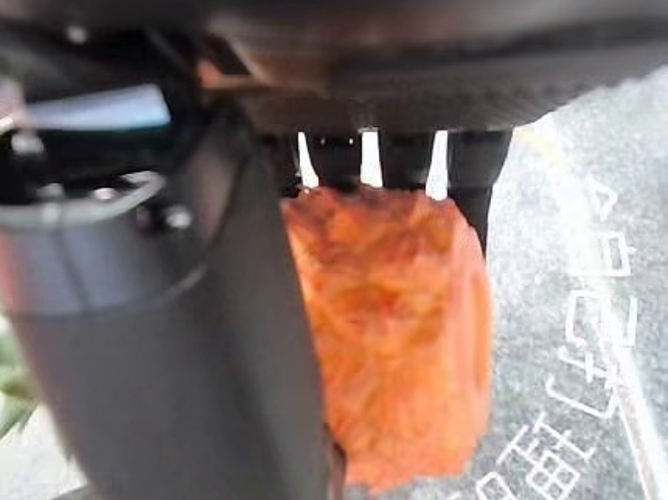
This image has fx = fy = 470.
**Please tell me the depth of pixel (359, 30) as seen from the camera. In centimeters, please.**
4.5 centimeters.

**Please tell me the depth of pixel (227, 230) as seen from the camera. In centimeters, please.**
4.8 centimeters.

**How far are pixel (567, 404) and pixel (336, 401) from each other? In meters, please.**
0.087 meters.

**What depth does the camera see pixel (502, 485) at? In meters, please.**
0.139 meters.

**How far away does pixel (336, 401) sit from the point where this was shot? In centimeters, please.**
9.6 centimeters.

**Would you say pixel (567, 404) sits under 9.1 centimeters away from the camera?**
No.

